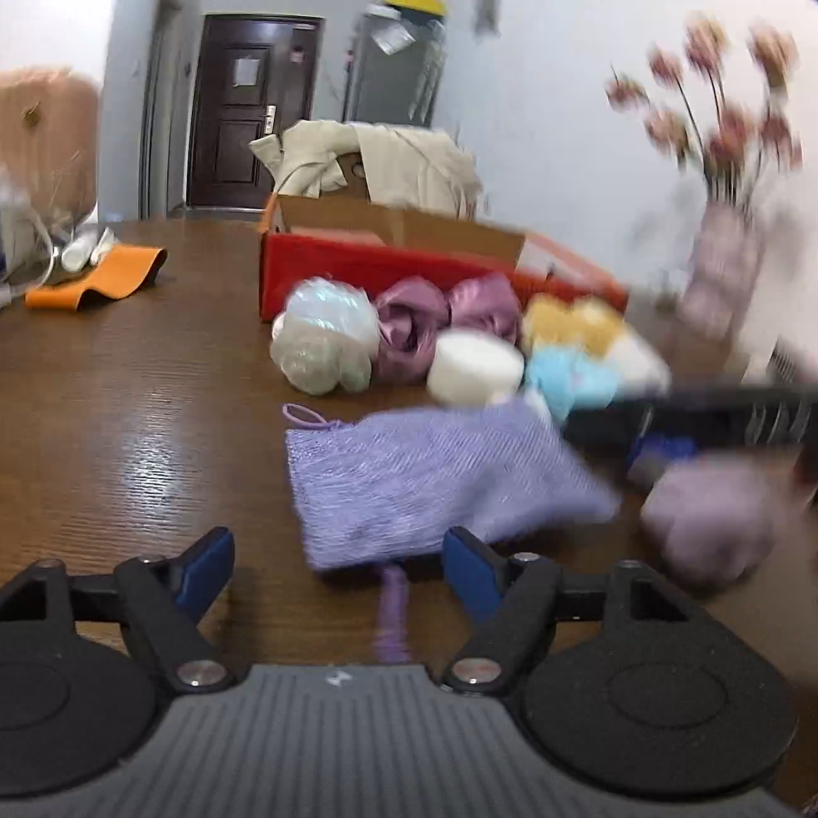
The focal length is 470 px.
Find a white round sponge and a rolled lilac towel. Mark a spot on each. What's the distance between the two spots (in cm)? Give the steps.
White round sponge: pixel (476, 369), depth ~ 27.4 cm
Rolled lilac towel: pixel (711, 523), depth ~ 16.6 cm
Offset across the image ~ 12.3 cm
Depth offset = 27.4 - 16.6 = 10.8 cm
Total distance = sqrt(offset across the image**2 + depth offset**2) = sqrt(12.3**2 + 10.8**2) = 16.4 cm
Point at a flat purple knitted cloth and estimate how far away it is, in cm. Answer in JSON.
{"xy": [425, 479], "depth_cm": 18.8}
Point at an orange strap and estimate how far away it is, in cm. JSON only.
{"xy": [98, 287], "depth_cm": 36.4}
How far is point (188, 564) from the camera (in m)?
0.11
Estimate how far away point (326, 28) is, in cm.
333.8
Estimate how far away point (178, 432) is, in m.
0.23
